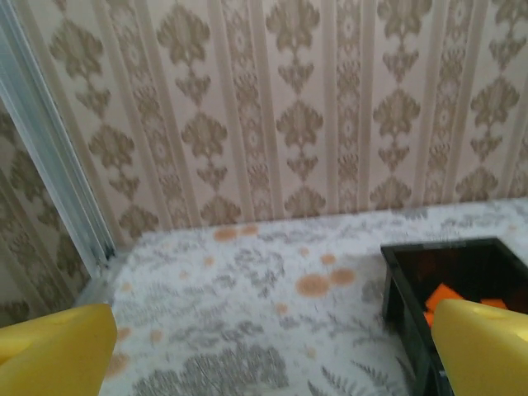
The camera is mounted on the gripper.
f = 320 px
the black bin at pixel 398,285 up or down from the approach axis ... down
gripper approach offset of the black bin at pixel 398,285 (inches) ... 6
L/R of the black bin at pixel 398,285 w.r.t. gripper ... right
